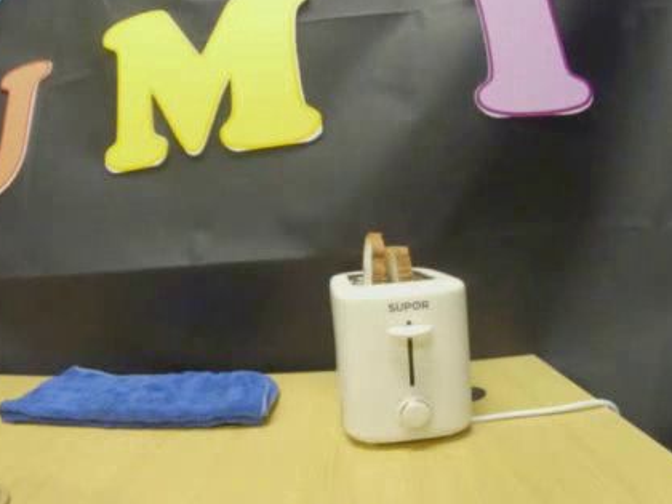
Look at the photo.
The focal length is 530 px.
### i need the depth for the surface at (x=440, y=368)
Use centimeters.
From where the picture was taken, the surface at (x=440, y=368) is about 44.1 centimeters away.

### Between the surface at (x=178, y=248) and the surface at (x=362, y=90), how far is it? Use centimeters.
Measured in 3D, the distance from the surface at (x=362, y=90) to the surface at (x=178, y=248) is 36.9 centimeters.

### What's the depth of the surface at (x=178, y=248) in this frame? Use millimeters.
From where the picture was taken, the surface at (x=178, y=248) is about 729 millimeters away.

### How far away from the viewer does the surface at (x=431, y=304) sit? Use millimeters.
The distance from the camera to the surface at (x=431, y=304) is 439 millimeters.

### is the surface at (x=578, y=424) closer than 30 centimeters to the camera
No

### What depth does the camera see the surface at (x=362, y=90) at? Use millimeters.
From the viewpoint of this photo, the surface at (x=362, y=90) is 683 millimeters away.

